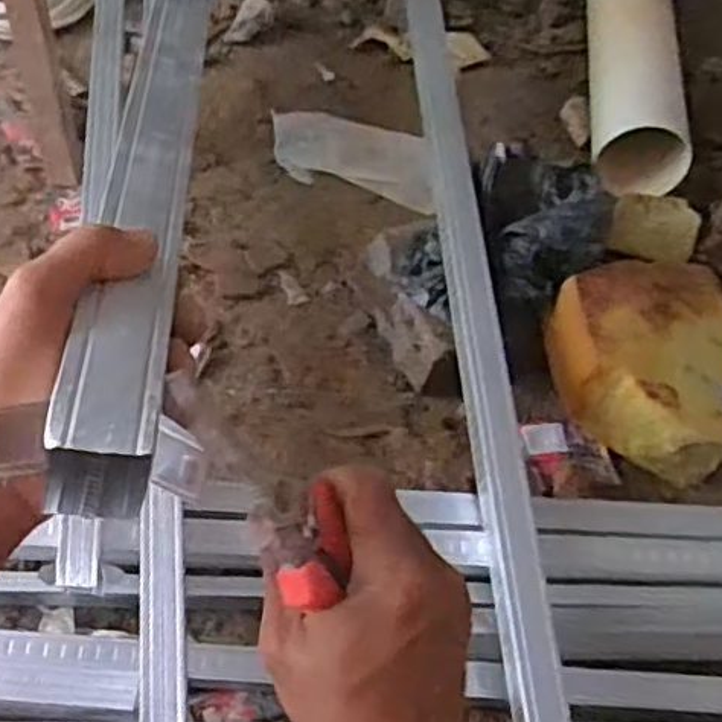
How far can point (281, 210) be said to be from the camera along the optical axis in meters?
1.14

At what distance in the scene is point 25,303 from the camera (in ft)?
0.95

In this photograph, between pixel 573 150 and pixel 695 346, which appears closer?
pixel 695 346

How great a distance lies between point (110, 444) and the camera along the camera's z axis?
0.26 m

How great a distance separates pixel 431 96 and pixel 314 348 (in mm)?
335

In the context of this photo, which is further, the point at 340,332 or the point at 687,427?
the point at 340,332

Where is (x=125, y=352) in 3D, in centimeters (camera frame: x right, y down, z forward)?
(-8.2, -0.3, 29.8)

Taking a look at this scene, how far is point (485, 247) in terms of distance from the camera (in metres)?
1.00

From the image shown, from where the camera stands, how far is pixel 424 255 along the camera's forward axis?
103.7cm

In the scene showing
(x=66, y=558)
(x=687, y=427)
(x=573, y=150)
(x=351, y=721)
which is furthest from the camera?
(x=573, y=150)

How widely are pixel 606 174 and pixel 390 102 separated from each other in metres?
0.30

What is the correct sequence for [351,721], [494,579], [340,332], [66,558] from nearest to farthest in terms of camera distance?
1. [351,721]
2. [66,558]
3. [494,579]
4. [340,332]

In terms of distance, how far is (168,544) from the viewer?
0.71m

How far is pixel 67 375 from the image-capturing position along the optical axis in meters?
0.28

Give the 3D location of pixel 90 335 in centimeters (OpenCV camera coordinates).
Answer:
(-9.5, -0.9, 29.9)

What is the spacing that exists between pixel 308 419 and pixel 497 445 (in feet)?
0.73

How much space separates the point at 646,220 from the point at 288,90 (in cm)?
52.8

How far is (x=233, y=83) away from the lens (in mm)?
1319

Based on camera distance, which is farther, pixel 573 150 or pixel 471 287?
pixel 573 150

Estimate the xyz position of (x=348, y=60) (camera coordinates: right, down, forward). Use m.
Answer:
(-0.029, -0.429, 1.352)

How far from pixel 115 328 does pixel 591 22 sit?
4.192ft

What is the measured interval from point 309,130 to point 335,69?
13.1cm

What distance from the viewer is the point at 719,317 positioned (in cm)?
102.4
